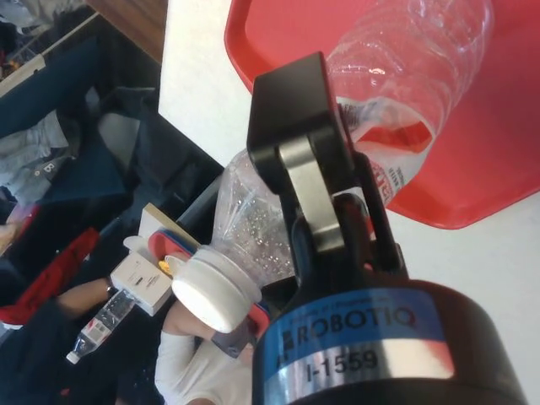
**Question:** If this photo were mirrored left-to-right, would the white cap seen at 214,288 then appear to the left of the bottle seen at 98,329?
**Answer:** yes

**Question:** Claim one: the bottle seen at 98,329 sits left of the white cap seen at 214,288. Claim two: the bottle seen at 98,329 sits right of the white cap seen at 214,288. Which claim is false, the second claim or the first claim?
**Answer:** the second claim

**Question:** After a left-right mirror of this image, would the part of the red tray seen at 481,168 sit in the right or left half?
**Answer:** left

